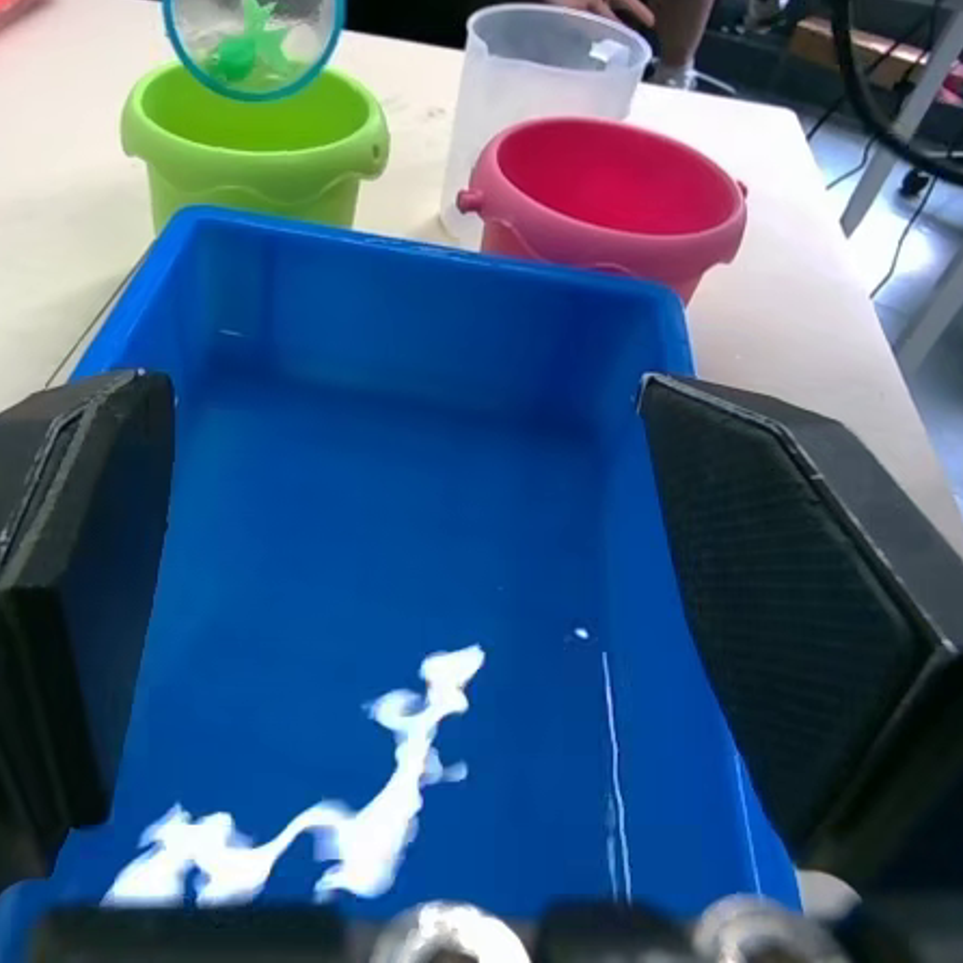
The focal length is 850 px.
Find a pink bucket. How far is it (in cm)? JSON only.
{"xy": [555, 163], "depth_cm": 37.7}
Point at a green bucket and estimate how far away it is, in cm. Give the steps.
Location: (296, 154)
Opposite edges: (124, 148), (387, 142)
Apparent size = sqrt((387 - 124)^2 + (148 - 142)^2) = 263 px
Real size: about 10.1 cm
Distance from the camera = focal length * real size / apparent size = 850 * 10.1 / 263 = 32.6 cm
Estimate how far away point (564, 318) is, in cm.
31.6
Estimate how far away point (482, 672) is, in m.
0.256
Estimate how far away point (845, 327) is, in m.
0.443
